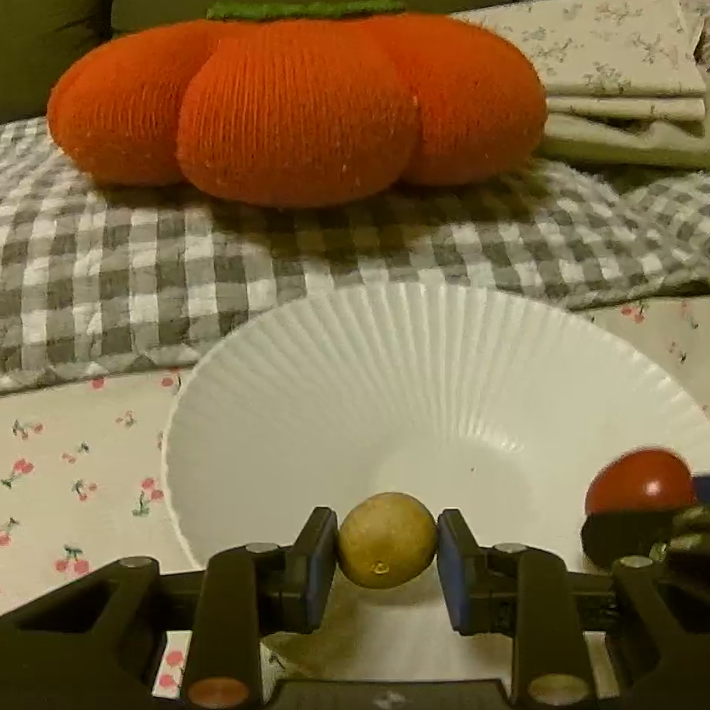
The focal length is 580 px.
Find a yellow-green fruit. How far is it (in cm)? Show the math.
Pixel: (388, 538)
Edge pixels: (386, 492), (386, 588)
Apparent size = 588 − 492 = 96 px
Actual size ≈ 2.4 cm
Distance = focal length × actual size ÷ apparent size = 580 × 2.4 ÷ 96 = 14.5 cm
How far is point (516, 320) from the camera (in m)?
0.266
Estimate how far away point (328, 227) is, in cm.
31.2
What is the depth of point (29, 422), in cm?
24.2
